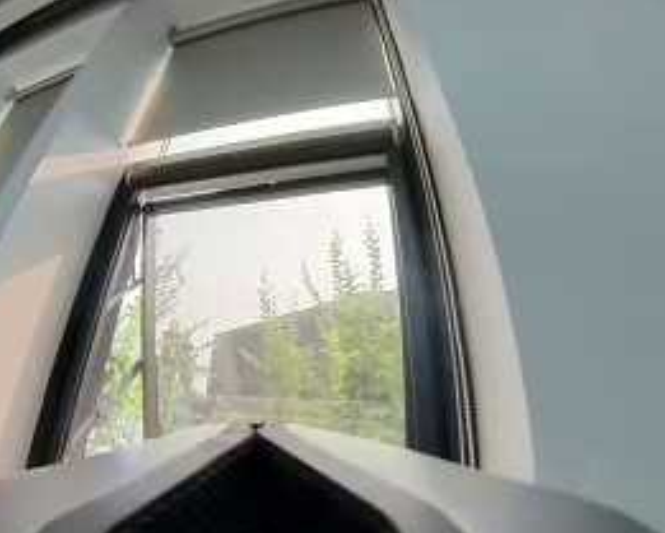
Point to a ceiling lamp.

I can't spot any ceiling lamp.

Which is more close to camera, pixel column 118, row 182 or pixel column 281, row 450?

Pixel column 281, row 450.

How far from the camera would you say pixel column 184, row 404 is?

0.917m.

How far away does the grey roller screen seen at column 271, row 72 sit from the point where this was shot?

0.987m.

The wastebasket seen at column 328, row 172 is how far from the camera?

I can't spot any wastebasket.

